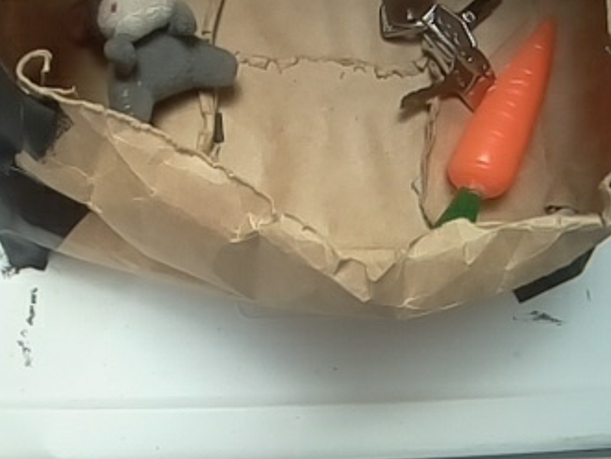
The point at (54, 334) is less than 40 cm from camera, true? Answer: yes
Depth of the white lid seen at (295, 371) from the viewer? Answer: 27.7 cm
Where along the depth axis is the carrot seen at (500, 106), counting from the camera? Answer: 29.3 cm
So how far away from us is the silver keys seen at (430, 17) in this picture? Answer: 30.9 cm
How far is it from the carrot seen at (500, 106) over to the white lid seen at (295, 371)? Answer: 14.9 cm
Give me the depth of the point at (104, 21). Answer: 25.3 cm
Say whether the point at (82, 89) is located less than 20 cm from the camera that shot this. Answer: no
